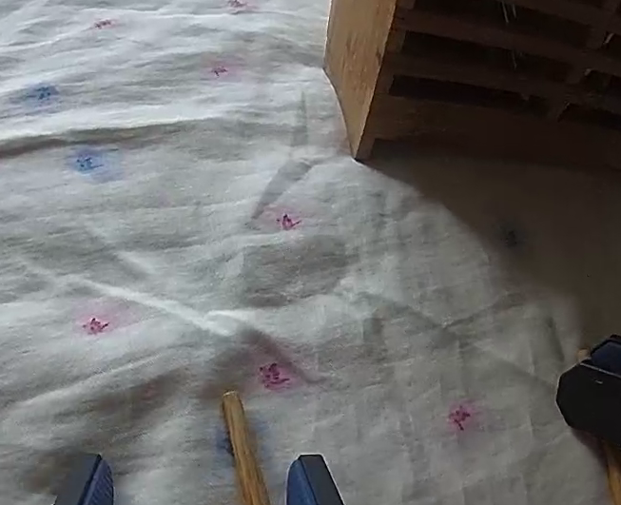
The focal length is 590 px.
Question: I'm wondering how far pixel (262, 65) is from pixel (223, 279). (in cm) Round it. Just the number.
Answer: 10

Question: If you measured straight from pixel (617, 3) to pixel (36, 6) with a ruler, what would you get, in cm? Round it. Just the number.
Answer: 23

Question: I'm wondering how far pixel (518, 487) is from pixel (412, 150). (in cm) Round it. Just the number.
Answer: 11

Question: Pixel (144, 137): less than 34 centimetres from camera?
Answer: Yep.

Question: Depth reading at pixel (412, 150), in cm? Round it. Just the number.
Answer: 20

Question: is pixel (617, 3) further away than 7 centimetres from cam
Answer: Yep.

